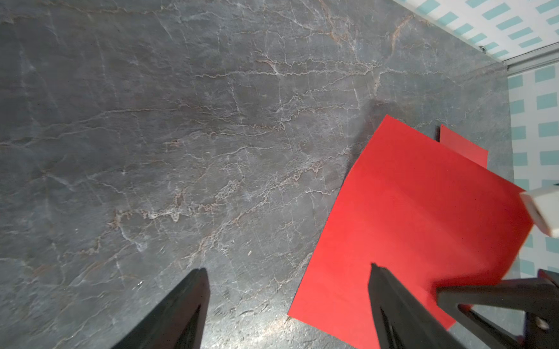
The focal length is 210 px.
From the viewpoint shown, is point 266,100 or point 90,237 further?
point 266,100

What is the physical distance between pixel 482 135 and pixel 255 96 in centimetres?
45.0

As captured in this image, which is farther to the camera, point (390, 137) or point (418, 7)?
point (418, 7)

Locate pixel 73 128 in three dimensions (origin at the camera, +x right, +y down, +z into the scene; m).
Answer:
(-0.121, -0.026, 0.128)

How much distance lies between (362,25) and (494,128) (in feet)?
1.257

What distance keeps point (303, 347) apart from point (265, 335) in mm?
43

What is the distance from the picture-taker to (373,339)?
22.1 cm

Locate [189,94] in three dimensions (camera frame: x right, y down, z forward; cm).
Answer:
(-6.6, -5.5, 15.6)

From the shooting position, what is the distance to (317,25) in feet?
0.690

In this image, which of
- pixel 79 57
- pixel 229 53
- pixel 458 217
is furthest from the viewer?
pixel 458 217

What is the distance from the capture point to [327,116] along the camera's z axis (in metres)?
0.215

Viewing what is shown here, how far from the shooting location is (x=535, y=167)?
1.576 feet

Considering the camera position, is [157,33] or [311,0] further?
[311,0]

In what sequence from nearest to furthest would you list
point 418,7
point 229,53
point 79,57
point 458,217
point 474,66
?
point 79,57 < point 229,53 < point 458,217 < point 418,7 < point 474,66

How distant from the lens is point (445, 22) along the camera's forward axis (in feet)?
1.195

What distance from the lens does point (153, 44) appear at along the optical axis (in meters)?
0.146

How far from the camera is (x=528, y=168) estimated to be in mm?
491

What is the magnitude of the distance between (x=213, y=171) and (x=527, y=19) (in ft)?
1.953

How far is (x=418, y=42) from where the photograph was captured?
29.4 centimetres

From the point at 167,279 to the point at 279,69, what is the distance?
17.9 cm

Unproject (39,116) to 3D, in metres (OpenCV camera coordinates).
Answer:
(-0.134, -0.031, 0.122)

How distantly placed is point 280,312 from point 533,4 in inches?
22.62

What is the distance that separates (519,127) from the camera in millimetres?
500
